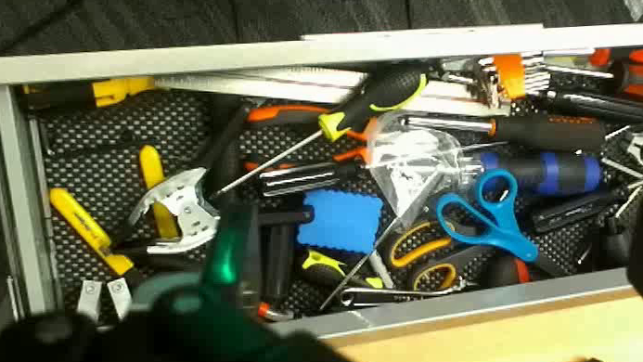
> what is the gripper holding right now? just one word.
nothing
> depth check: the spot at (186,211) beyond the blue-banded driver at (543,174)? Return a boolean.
False
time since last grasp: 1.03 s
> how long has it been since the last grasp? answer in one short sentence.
it has been 1.03 s since the last grasp.
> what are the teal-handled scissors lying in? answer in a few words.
an open tool drawer
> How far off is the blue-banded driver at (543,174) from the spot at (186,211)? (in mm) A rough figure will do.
359
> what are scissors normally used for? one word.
cutting
